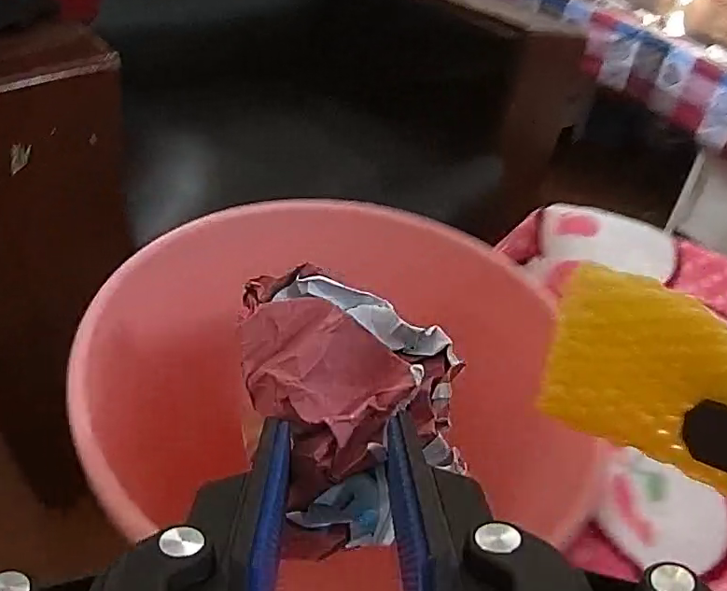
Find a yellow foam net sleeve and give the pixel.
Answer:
(645,375)

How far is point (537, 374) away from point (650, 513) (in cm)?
8.9

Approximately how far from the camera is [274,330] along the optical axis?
13.7cm

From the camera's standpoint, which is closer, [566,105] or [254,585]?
[254,585]

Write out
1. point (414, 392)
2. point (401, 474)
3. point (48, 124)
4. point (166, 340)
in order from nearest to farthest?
1. point (401, 474)
2. point (414, 392)
3. point (166, 340)
4. point (48, 124)

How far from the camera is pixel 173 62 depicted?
841mm

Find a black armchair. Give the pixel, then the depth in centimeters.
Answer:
[272, 30], 93.3 centimeters

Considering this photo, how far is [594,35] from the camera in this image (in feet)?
4.17

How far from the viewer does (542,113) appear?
2.719 ft

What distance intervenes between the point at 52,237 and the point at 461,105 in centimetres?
61.3

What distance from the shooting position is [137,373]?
0.818ft

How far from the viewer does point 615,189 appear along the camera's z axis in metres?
1.65

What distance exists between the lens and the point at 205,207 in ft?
2.05

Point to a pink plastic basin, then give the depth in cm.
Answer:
(160, 366), 27.2 cm

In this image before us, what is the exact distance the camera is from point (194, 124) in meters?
0.77

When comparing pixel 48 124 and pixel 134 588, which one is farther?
pixel 48 124

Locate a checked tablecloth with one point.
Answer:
(720, 95)

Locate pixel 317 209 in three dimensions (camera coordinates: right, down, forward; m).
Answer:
(-0.024, -0.046, 0.307)

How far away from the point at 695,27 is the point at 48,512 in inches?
73.53

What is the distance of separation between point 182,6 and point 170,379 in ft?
2.52

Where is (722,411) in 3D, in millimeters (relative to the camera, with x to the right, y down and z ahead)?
(95, 31, 129)
